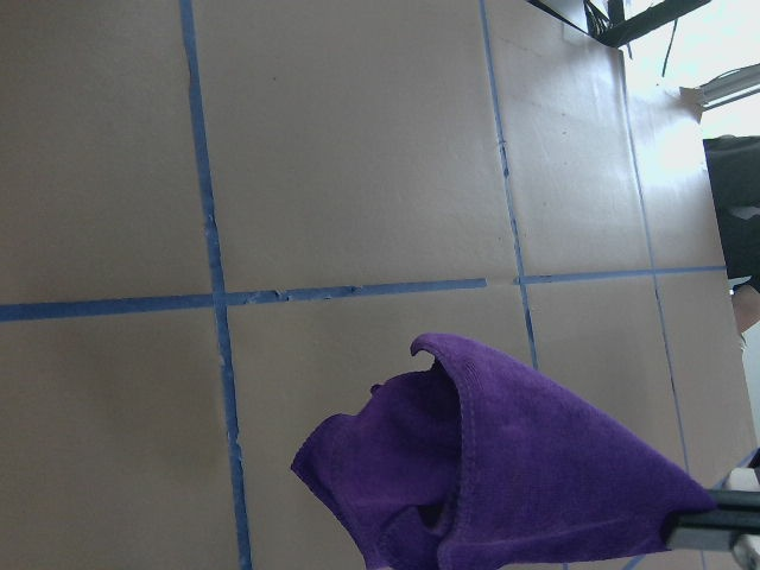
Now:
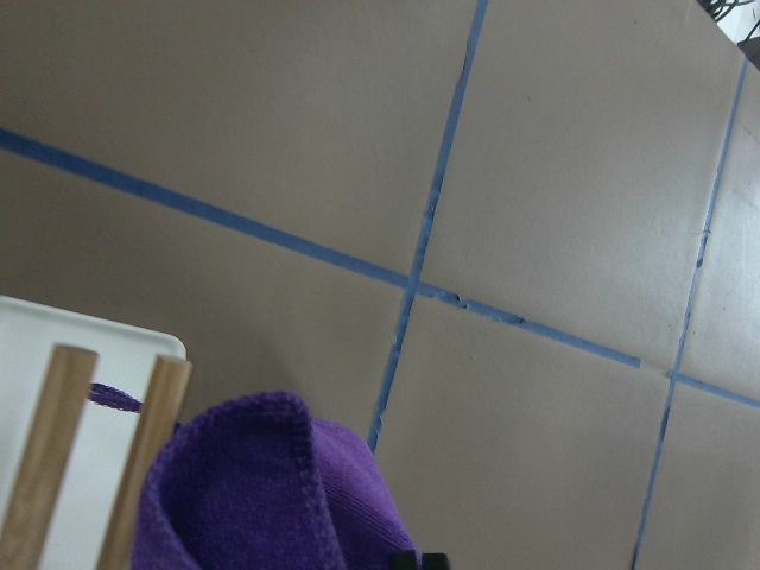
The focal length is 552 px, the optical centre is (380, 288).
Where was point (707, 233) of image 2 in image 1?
[502, 143]
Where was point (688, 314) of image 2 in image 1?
[513, 221]
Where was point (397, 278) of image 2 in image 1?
[199, 300]
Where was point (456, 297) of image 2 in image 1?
[274, 293]
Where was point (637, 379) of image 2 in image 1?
[488, 298]
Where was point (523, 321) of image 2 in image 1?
[354, 289]
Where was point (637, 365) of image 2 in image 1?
[483, 284]
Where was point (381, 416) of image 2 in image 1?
[237, 440]
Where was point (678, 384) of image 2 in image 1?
[528, 285]
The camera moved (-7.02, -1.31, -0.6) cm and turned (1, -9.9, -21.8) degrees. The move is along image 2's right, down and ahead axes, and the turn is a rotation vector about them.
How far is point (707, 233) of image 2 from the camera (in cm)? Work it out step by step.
Same point in image 1: (502, 143)
Lens distortion: small
Corrected for the turn = (502, 143) rotated by (-1, 9.9, 21.8) degrees = (652, 222)
Disparity in x = 652 − 707 = -55 px
Pixels from centre = 652 − 380 = 272 px
Depth = (focal length × move right − pixels from centre × move ahead) ÷ disparity = (552 × (-7.02) − 272 × (-0.6)) ÷ (-55) = (-3875.04 − (-163.2)) ÷ (-55) = -3711.84 ÷ (-55) = 67.5 cm
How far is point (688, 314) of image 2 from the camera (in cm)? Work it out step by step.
Same point in image 1: (513, 221)
Lens distortion: small
Corrected for the turn = (513, 221) rotated by (-1, 9.9, 21.8) degrees = (632, 303)
Disparity in x = 632 − 688 = -56 px
Pixels from centre = 632 − 380 = 252 px
Depth = (focal length × move right − pixels from centre × move ahead) ÷ disparity = (552 × (-7.02) − 252 × (-0.6)) ÷ (-56) = (-3875.04 − (-151.2)) ÷ (-56) = -3723.84 ÷ (-56) = 66.5 cm
